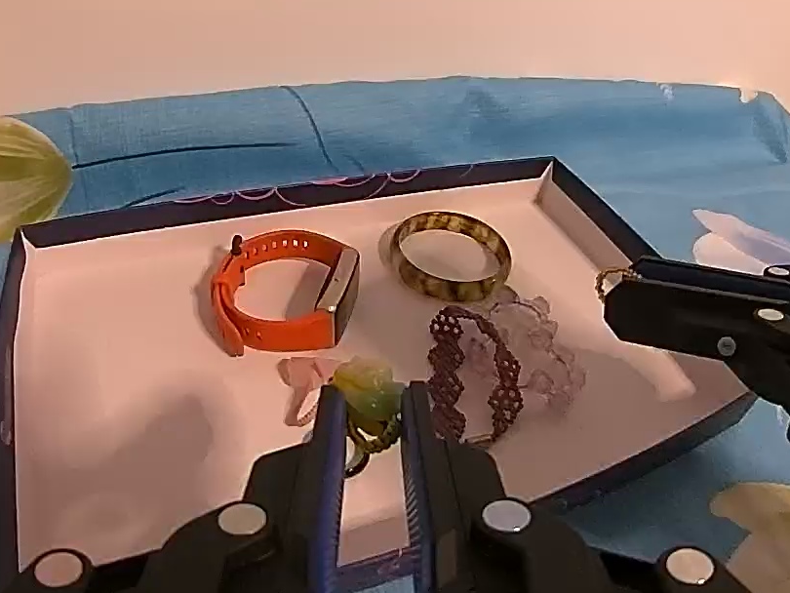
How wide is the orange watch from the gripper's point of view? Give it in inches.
Roughly 2.4 inches.

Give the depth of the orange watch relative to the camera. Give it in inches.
The orange watch sits about 9.4 inches away.

